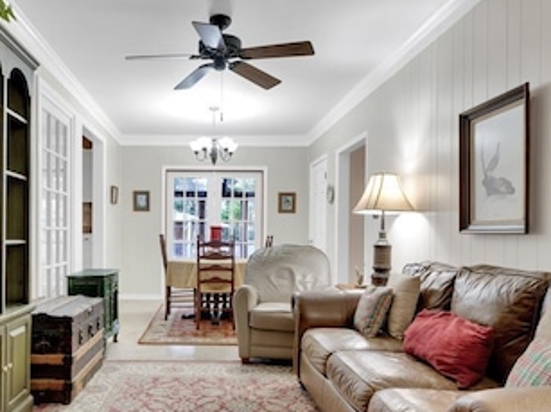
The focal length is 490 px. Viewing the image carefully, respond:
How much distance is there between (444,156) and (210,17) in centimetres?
189

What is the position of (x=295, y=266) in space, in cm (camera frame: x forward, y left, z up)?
(467, -15, -58)

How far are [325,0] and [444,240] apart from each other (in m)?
1.83

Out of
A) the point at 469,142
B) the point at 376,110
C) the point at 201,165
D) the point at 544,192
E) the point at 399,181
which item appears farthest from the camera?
the point at 201,165

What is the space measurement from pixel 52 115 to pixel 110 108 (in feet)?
5.43

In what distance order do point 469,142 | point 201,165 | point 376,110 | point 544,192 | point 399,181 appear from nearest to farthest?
point 544,192 → point 469,142 → point 399,181 → point 376,110 → point 201,165

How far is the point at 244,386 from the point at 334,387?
1.08 meters

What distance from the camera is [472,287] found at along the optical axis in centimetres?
268

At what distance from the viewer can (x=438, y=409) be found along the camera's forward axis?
1.83 m

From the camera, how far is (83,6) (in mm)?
3238

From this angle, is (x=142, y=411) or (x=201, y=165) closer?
(x=142, y=411)

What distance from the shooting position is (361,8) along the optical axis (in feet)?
11.6

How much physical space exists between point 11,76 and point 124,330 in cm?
330

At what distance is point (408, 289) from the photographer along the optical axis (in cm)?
313

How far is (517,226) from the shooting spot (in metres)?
2.81

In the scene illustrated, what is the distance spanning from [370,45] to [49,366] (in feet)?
11.4

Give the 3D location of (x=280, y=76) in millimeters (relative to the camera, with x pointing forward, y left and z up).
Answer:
(4861, -7, 1247)

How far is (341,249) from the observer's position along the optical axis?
20.7ft

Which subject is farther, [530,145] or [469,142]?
[469,142]

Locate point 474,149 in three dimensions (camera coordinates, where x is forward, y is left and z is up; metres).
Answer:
(3.25, -1.18, 0.33)

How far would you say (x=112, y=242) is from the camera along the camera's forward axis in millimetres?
6960

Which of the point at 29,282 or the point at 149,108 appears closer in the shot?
the point at 29,282

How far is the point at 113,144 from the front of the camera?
699cm
